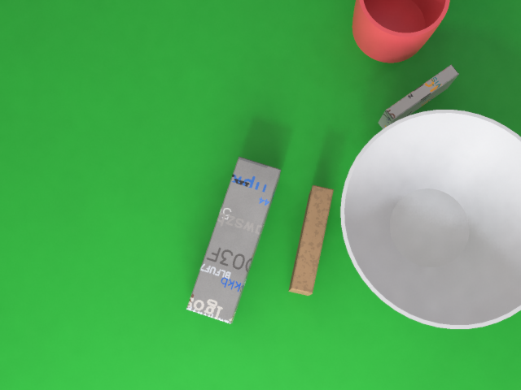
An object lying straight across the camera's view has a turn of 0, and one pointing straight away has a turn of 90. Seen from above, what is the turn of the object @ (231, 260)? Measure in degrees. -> 72°.
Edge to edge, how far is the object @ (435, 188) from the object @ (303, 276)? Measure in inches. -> 0.7 inches.
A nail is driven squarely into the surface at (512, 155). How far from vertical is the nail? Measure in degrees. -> 55°.
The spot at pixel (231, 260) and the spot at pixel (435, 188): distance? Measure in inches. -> 6.8 inches.
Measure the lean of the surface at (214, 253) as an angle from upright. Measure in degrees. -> 90°.
